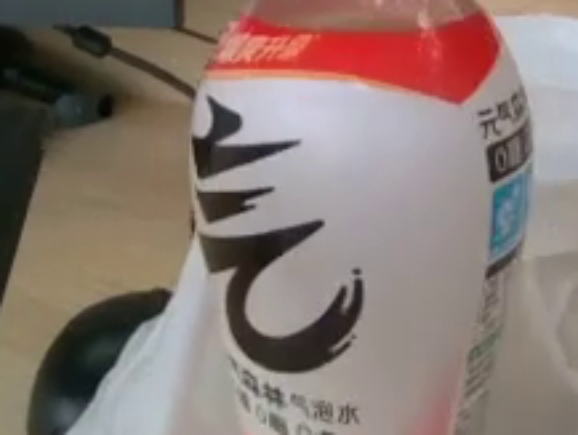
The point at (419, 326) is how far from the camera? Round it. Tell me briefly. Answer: About 15cm from the camera.
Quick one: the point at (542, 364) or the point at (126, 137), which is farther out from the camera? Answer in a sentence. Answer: The more distant is the point at (126, 137).
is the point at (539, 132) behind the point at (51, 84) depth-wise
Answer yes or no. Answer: No
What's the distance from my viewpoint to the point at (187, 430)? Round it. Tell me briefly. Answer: About 21cm.
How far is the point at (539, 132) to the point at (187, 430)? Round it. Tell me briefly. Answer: Roughly 15cm.
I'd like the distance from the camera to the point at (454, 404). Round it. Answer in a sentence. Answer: That's 16cm.
